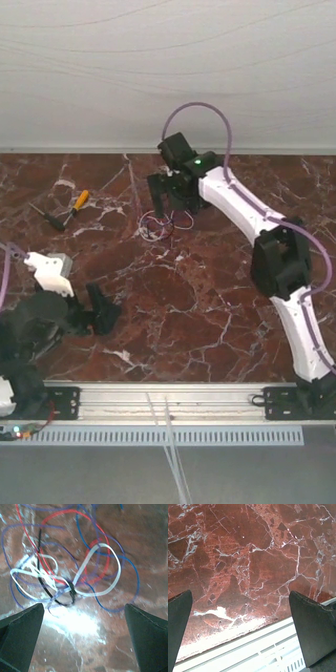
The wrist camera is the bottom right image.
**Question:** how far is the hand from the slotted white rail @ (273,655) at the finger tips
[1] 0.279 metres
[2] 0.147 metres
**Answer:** [1]

